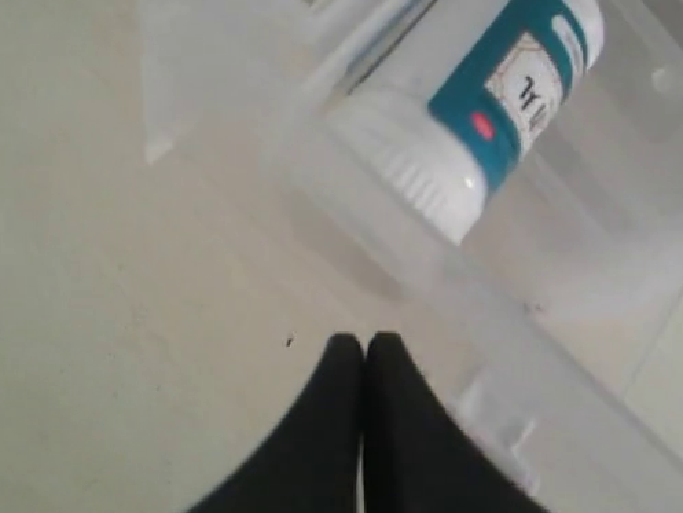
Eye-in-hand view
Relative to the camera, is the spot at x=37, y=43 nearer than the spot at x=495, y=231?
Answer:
Yes.
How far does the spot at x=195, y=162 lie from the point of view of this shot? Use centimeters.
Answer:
28.6
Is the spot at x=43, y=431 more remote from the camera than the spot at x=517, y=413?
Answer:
No.
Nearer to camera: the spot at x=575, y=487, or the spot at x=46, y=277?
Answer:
spot at x=46, y=277
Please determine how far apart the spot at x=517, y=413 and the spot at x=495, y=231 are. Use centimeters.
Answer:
8.4
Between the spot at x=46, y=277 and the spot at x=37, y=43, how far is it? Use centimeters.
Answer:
9.8
